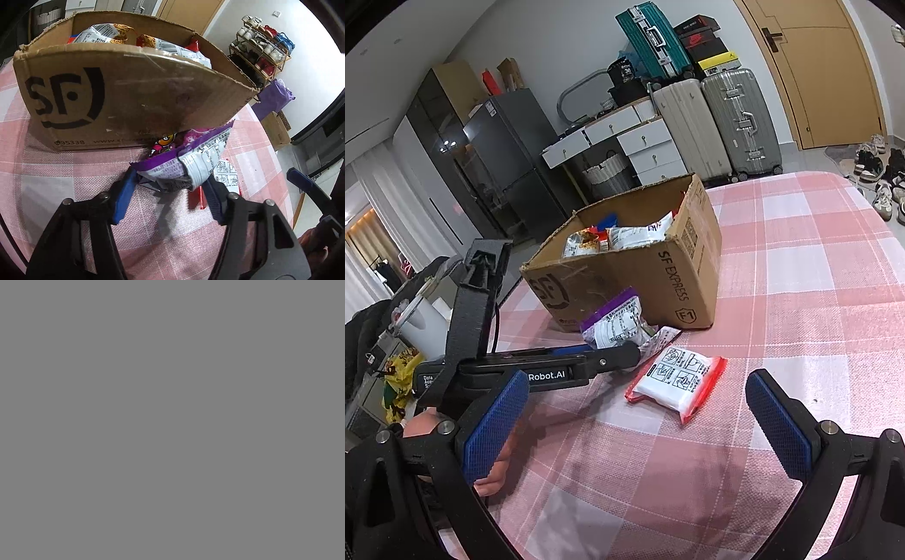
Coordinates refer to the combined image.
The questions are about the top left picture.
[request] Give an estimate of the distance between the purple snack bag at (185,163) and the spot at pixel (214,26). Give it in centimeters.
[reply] approximately 376 cm
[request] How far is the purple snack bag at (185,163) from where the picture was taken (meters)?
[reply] approximately 0.09 m
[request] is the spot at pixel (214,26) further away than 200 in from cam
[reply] nope
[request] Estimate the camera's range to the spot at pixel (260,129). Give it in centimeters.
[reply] approximately 37 cm
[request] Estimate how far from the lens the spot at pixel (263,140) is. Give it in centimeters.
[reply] approximately 34 cm
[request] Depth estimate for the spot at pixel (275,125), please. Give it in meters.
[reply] approximately 1.30 m
